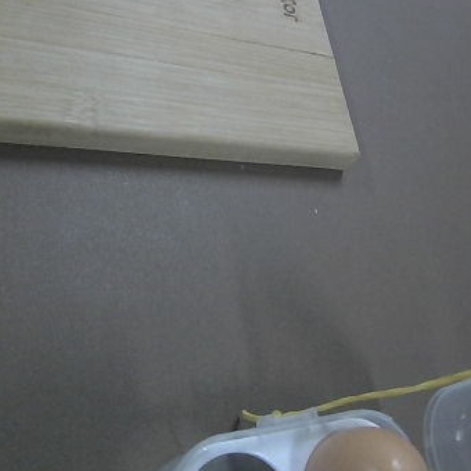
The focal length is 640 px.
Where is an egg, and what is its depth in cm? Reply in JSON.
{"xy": [366, 455], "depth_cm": 21.5}
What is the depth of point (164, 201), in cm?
28.4
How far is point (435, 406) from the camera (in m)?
0.24
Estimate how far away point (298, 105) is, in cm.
33.0
